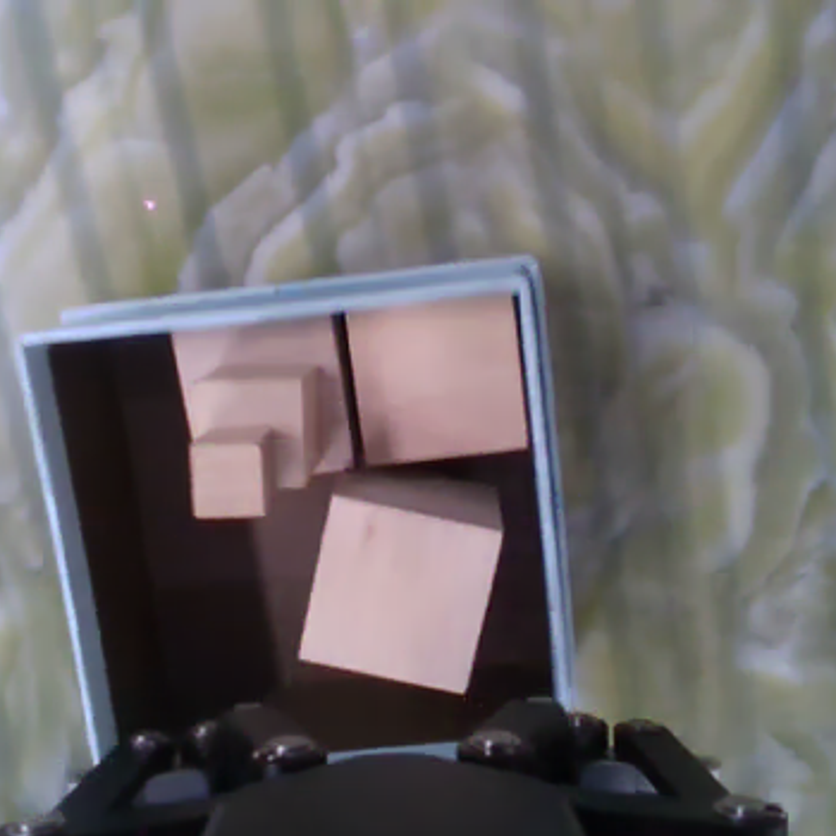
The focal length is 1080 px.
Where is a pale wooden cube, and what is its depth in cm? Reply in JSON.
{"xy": [228, 452], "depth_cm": 27.6}
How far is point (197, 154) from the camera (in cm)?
36.4
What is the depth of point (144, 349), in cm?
37.5
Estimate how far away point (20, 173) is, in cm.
36.8
